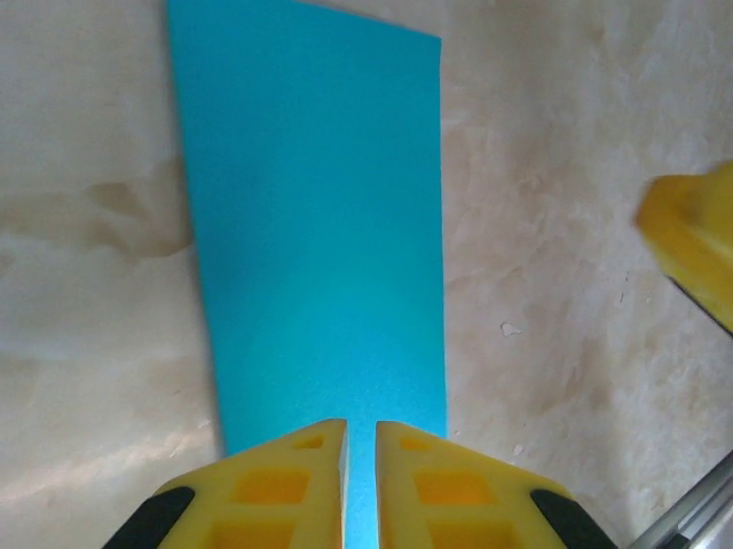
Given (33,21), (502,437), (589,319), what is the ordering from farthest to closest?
(589,319), (502,437), (33,21)

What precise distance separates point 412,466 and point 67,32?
119 mm

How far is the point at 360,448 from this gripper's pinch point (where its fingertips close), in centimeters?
8.8

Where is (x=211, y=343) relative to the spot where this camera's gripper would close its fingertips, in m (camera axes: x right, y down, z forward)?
(-0.045, -0.015, 0.040)

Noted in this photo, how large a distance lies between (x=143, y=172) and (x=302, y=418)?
0.309ft

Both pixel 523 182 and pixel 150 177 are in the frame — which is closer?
pixel 150 177

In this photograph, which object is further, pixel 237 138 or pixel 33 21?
pixel 237 138

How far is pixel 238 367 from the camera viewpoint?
0.140 metres

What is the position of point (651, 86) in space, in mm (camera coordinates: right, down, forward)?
(173, -114, 263)

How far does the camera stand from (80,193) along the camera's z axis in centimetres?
10.9

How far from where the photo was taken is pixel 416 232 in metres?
0.174

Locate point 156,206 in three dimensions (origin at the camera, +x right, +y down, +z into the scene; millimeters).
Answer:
(-54, -19, 120)

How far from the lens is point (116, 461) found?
0.124m

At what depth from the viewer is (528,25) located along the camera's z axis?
19.2cm

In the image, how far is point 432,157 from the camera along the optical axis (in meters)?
0.173

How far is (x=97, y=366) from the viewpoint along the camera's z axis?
4.62 inches

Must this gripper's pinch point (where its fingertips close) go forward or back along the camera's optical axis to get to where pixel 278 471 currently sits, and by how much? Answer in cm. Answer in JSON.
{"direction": "back", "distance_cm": 2.3}

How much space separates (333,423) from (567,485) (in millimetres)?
261

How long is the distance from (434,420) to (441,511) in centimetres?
14.5

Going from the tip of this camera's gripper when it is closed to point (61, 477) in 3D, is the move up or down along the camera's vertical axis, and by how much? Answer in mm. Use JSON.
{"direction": "down", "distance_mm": 18}

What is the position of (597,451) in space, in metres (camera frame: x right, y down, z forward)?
(0.160, 0.116, 0.300)

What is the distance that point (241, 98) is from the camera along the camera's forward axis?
0.128m

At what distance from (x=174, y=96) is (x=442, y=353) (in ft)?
0.457

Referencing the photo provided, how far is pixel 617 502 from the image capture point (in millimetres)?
335

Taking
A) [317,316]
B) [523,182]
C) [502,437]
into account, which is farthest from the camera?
[502,437]

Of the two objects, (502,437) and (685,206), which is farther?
(502,437)

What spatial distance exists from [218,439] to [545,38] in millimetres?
212
